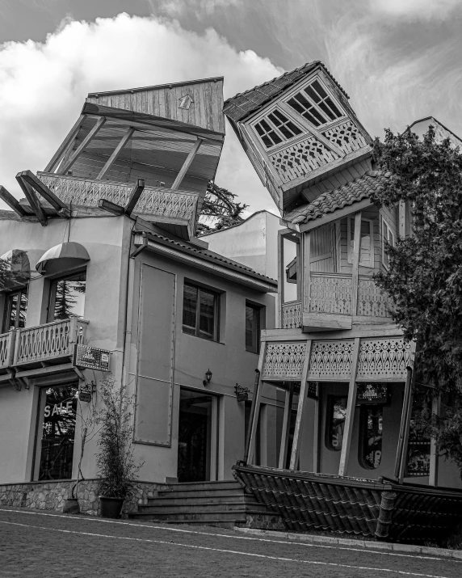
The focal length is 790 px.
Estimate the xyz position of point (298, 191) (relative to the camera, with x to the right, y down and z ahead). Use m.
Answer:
(1.64, -2.38, 19.23)

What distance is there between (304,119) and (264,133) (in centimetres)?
112

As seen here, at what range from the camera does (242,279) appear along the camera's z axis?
21828mm

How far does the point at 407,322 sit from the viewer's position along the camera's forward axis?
12703 millimetres

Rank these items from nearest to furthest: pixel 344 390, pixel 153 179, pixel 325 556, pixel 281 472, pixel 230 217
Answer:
pixel 325 556
pixel 281 472
pixel 344 390
pixel 153 179
pixel 230 217

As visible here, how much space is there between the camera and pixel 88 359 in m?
17.5

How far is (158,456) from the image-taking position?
18.3 metres

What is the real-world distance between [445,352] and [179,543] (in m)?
5.01

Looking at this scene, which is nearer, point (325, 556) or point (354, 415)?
point (325, 556)

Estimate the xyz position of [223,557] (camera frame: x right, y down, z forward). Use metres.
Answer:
(-0.09, 3.30, 9.72)

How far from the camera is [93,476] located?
57.0ft

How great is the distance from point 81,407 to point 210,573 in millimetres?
10491

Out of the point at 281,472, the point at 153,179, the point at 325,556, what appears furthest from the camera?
the point at 153,179

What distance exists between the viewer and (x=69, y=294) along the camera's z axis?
19.8 meters

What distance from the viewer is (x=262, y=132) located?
19422 mm

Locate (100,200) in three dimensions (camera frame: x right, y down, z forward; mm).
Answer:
(-2981, -2012, 18047)

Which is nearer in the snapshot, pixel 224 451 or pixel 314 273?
pixel 314 273

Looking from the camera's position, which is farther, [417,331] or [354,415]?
[354,415]

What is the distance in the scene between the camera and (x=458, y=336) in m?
12.2

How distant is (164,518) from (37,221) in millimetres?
8561

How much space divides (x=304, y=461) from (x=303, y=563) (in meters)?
9.28

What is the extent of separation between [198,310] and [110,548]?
1124cm

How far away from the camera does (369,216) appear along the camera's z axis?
1819 centimetres
